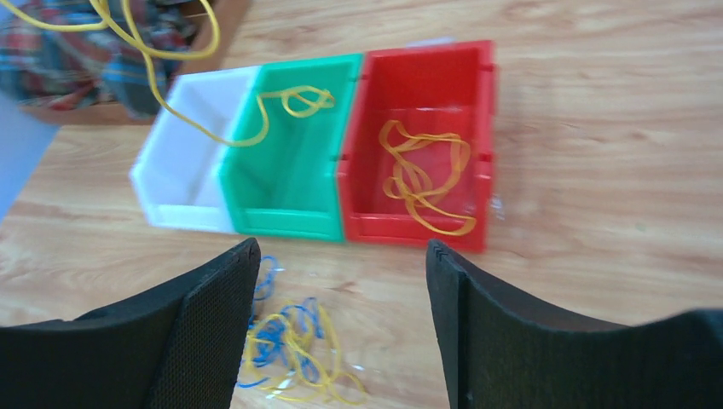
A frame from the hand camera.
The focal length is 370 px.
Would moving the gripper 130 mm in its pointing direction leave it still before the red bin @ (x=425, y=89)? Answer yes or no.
yes
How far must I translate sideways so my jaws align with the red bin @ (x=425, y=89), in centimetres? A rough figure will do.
7 cm right.
